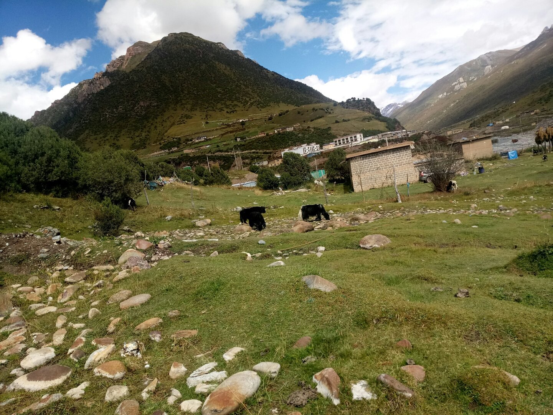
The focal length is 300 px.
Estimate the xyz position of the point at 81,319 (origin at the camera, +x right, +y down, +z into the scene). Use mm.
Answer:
(-3469, 2001, 5316)

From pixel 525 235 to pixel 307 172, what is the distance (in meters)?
34.8

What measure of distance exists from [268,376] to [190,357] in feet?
3.77

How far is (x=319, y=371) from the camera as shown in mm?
3051

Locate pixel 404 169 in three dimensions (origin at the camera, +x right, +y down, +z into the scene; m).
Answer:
(13.49, -3.97, 31.53)

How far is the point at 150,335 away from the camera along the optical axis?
4.22 meters

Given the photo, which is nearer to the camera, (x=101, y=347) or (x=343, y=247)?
(x=101, y=347)

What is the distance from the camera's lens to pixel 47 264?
9.48 meters

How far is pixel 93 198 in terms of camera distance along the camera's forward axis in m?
19.4

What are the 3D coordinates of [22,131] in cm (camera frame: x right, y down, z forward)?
(-1750, -520, 2055)

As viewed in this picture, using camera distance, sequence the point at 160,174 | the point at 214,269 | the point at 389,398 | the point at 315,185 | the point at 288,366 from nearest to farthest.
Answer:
the point at 389,398, the point at 288,366, the point at 214,269, the point at 315,185, the point at 160,174

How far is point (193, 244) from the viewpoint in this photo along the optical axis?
1056 cm

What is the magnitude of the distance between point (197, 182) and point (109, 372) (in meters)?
40.8

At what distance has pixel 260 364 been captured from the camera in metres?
3.23

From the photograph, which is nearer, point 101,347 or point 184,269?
point 101,347

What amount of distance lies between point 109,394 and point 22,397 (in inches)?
42.5

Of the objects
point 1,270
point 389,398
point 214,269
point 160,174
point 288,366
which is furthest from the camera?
point 160,174

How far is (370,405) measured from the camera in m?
2.58

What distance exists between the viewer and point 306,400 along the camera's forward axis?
107 inches

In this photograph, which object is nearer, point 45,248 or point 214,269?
point 214,269

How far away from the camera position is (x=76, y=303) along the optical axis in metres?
6.16

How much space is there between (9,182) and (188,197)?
488 inches

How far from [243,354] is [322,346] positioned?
3.06 feet
